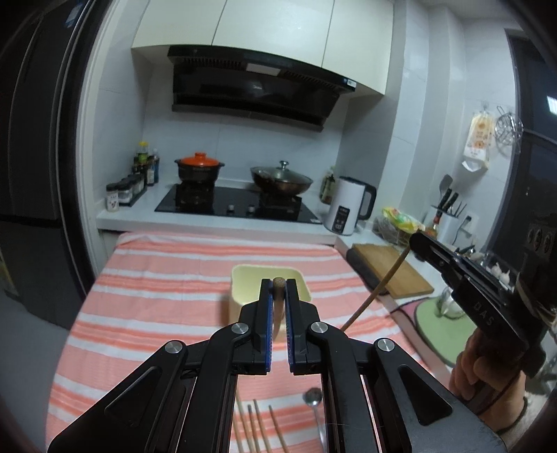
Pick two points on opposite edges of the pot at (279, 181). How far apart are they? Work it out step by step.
Real span ≈ 24.3 cm
Opposite edges: (256, 185), (302, 174)
Apparent span = √((302 − 256)² + (185 − 174)²) = 47 px
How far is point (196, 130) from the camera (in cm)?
111.0
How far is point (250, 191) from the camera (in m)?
1.239
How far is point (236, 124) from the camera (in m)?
1.150
